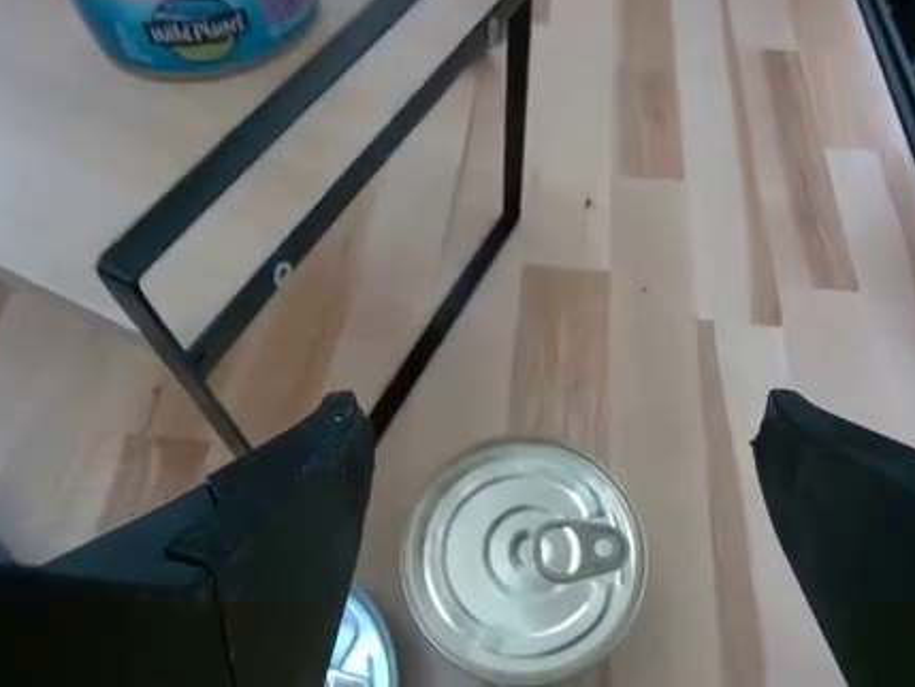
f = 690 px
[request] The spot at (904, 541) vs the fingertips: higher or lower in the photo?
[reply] Lower.
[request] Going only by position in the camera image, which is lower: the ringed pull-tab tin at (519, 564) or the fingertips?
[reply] The ringed pull-tab tin at (519, 564).
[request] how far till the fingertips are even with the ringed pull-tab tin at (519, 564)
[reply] ~10.1 cm.
